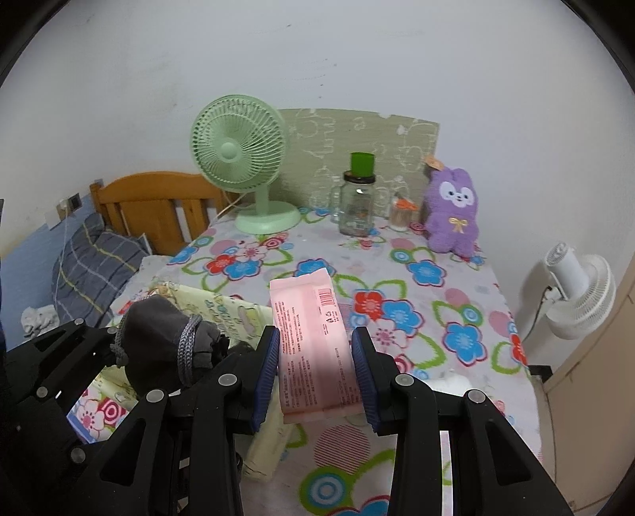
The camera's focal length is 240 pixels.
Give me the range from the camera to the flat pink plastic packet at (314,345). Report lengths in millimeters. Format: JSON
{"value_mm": 117}
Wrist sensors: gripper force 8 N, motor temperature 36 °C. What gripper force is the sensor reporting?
The gripper force is 8 N.
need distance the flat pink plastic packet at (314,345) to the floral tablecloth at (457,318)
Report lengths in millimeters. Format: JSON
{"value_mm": 327}
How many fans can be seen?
Two fans
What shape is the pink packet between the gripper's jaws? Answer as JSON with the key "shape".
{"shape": "rectangular"}
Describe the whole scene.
A gripper holds a pink packet in front of a table covered with a colourful floral cloth. A green fan, a glass jar with a green lid and a purple toy stand towards the back of the table. A wooden headboard and a plaid pillow are on the left, and a white fan is on the right.
